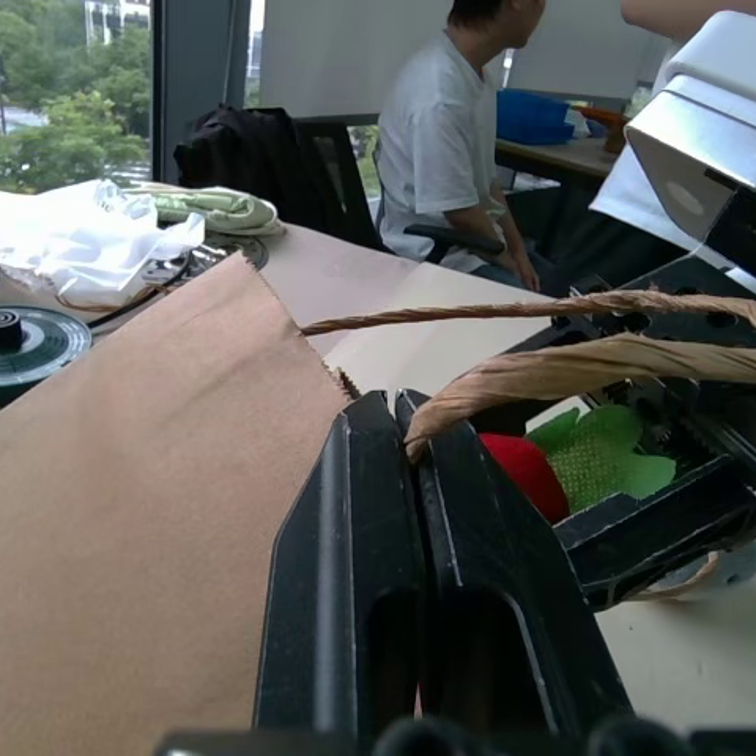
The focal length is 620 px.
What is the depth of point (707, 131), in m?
0.11
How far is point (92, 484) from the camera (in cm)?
14.3
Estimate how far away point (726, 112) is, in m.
0.10
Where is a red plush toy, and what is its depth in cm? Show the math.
Location: (520, 457)
Opposite edges: (502, 434), (566, 517)
Span in the image = √((566 − 502)² + (517 − 434)²) = 105 px
True span ≈ 2.0 cm
Depth = focal length × true span ÷ span in the image = 620 × 2.0 ÷ 105 = 11.8 cm
